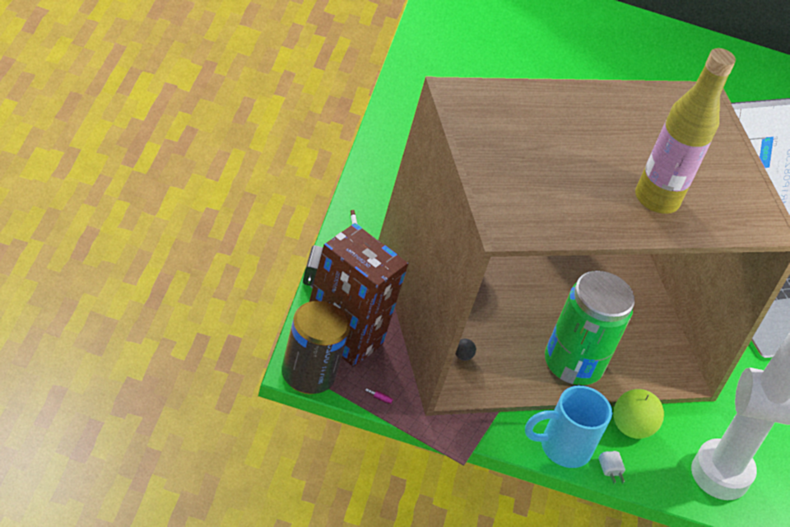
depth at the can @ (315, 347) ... 1.95 m
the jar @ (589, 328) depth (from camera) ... 2.03 m
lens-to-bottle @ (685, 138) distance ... 1.83 m
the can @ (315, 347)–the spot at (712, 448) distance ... 0.56 m
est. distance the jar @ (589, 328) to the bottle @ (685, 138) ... 0.32 m
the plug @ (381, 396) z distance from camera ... 2.03 m
